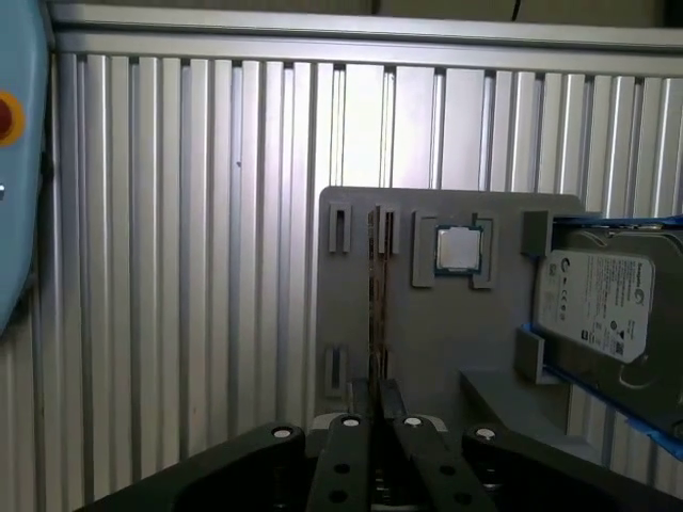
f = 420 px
**Quick one: depth of the worktop @ (x=161, y=268)?**
Maybe 13.1in.

**Depth order question: does the spot at pixel (x=423, y=396) come after the spot at pixel (x=649, y=395) going away from the camera?**
Yes.

**Distance of the spot at pixel (x=106, y=198) from the lens?**
12.9in.

**What's the depth of the spot at pixel (x=261, y=116) in this frame?**
Estimated at 12.8in.

